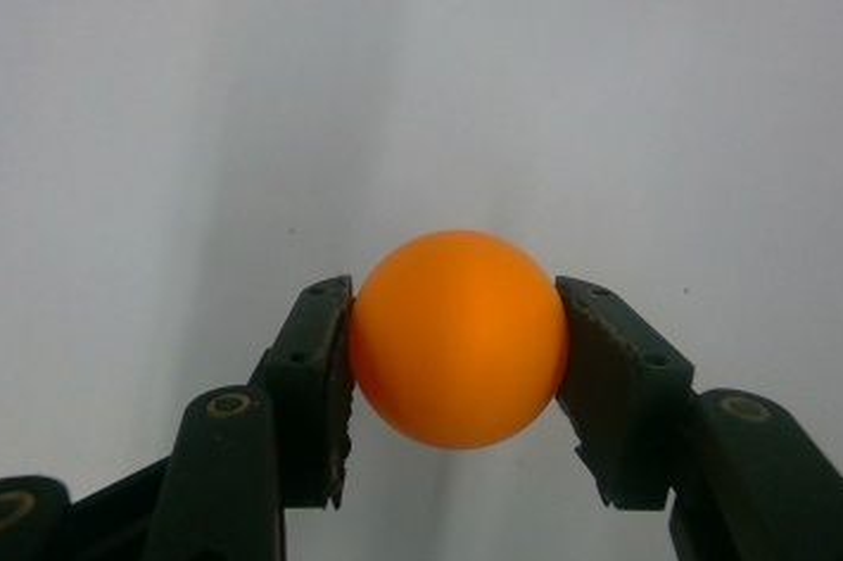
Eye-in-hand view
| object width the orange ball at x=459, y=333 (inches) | 1.4 |
